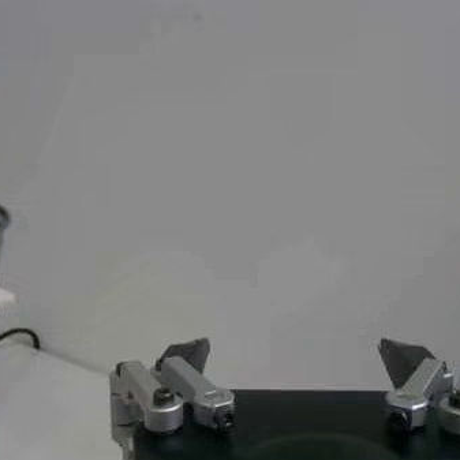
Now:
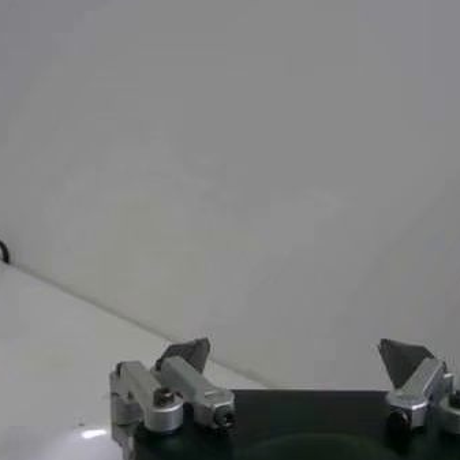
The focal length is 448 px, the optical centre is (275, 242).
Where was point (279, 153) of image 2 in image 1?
[285, 220]
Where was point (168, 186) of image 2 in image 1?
[182, 262]
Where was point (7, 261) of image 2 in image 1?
[38, 348]
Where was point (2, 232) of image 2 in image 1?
[34, 322]
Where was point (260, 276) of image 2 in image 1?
[280, 340]
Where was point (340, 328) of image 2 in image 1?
[365, 384]
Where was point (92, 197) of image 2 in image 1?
[111, 279]
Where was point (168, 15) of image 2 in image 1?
[165, 101]
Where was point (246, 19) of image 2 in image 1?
[238, 97]
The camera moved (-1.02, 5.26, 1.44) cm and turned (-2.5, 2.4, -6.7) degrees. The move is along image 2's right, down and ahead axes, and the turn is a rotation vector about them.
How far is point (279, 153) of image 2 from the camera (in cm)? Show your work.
In image 1: (285, 220)
Lens distortion: small
Corrected for the turn = (285, 220) rotated by (2.5, -2.4, 6.7) degrees = (270, 201)
Parallax in y = 201 - 153 = 48 px
Pixels from centre = 201 - 242 = -41 px
Depth = (focal length * move down - pixels from centre * move ahead) / parallax = (448 * 5.26 - (-41) * 1.44) / 48 = (2356.48 - (-59.04)) / 48 = 2415.52 / 48 = 50.3 cm
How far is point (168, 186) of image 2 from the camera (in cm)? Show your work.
In image 1: (182, 262)
Lens distortion: small
Corrected for the turn = (182, 262) rotated by (2.5, -2.4, 6.7) degrees = (162, 230)
Parallax in y = 230 - 186 = 44 px
Pixels from centre = 230 - 242 = -12 px
Depth = (focal length * move down - pixels from centre * move ahead) / parallax = (448 * 5.26 - (-12) * 1.44) / 44 = (2356.48 - (-17.28)) / 44 = 2373.76 / 44 = 53.9 cm
